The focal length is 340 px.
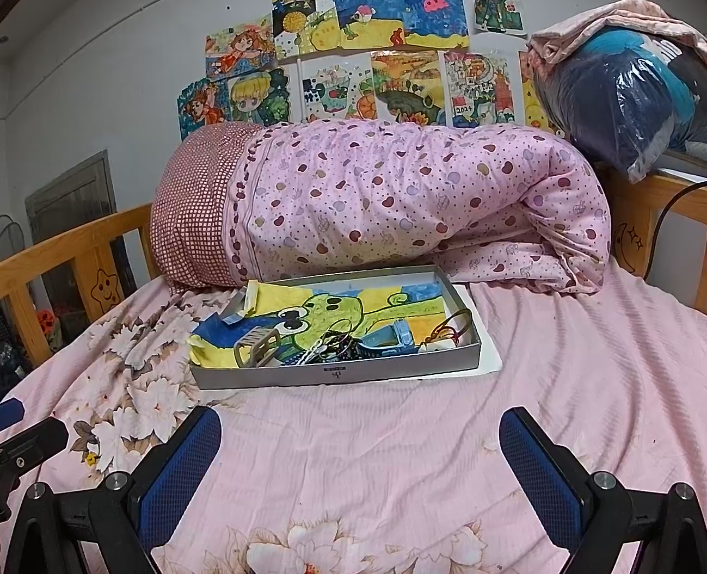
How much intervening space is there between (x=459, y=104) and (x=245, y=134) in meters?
0.83

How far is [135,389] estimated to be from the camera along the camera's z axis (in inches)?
14.37

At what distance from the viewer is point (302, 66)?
1077 mm

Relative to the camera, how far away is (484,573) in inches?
5.51

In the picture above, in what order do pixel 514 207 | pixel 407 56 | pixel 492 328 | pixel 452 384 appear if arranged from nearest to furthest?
pixel 452 384
pixel 492 328
pixel 514 207
pixel 407 56

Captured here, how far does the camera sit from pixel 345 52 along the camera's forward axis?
1.05 m

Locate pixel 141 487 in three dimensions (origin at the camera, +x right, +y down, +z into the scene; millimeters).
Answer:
(-52, 47, 58)

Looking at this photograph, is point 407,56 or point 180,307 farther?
point 407,56

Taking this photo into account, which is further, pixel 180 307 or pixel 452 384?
pixel 180 307

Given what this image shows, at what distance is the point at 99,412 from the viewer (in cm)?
32.0

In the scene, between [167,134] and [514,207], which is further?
[167,134]

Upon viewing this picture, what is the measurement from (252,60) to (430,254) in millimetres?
1105

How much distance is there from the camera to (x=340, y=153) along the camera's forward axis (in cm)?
59.2

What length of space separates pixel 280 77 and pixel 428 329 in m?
1.16

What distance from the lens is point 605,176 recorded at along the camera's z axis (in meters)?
0.50

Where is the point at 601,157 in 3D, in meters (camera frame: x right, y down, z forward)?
(0.449, -0.249, 0.454)

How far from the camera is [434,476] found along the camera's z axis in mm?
227

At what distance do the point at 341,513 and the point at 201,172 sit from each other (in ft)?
2.25

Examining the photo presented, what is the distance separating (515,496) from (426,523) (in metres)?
0.07

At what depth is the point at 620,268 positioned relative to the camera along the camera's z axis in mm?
452

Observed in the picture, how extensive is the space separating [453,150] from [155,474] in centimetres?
54.9

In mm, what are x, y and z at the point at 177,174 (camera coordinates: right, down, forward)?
(-404, -267, 668)

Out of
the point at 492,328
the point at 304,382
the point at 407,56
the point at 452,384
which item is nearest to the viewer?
the point at 452,384
